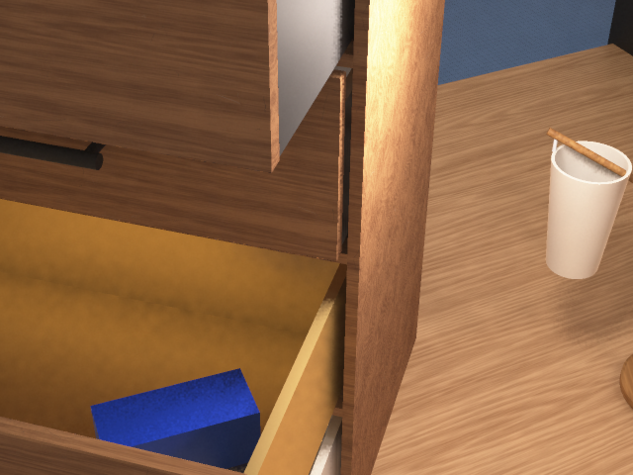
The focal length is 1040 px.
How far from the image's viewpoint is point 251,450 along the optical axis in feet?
2.447

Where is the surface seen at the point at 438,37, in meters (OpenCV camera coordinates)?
(0.102, -0.168, 0.872)

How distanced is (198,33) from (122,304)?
452 mm

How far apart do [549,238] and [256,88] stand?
0.531 m

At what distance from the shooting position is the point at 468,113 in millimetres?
1476

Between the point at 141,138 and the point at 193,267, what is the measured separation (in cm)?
33.9

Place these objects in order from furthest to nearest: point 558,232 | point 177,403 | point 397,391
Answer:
point 397,391 → point 558,232 → point 177,403

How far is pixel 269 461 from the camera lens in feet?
2.051

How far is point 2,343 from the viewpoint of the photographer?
85.1cm

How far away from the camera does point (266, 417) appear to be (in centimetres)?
78.7

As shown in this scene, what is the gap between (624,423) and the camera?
1001mm

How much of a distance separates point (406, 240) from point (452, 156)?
1.661 ft

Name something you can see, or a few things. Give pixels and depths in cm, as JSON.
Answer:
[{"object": "block", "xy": [187, 421], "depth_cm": 71.9}, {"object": "cup", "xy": [582, 208], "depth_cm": 90.3}]

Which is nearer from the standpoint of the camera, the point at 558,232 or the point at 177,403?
the point at 177,403

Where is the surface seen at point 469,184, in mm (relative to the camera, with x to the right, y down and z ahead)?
(196, -68, 1330)

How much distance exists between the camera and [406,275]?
37.19 inches

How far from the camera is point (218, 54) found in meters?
0.483
